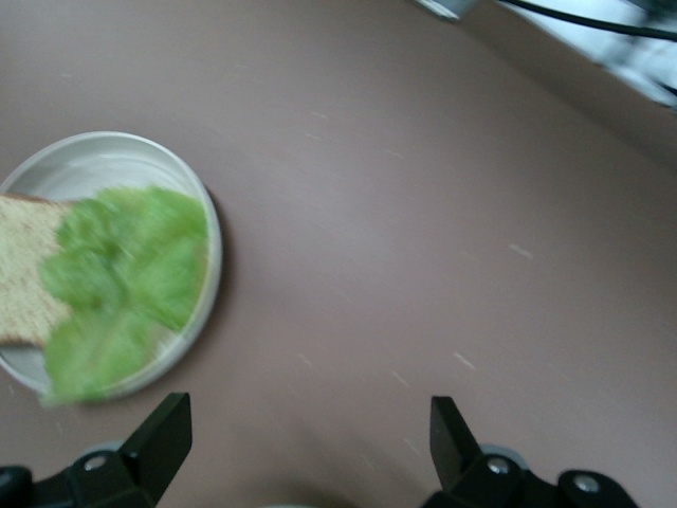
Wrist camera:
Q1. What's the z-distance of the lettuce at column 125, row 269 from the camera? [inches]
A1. Depth: 11.7 in.

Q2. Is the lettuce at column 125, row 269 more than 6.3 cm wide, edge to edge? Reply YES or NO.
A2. YES

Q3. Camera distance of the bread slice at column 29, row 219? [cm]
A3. Looks like 30.5 cm.

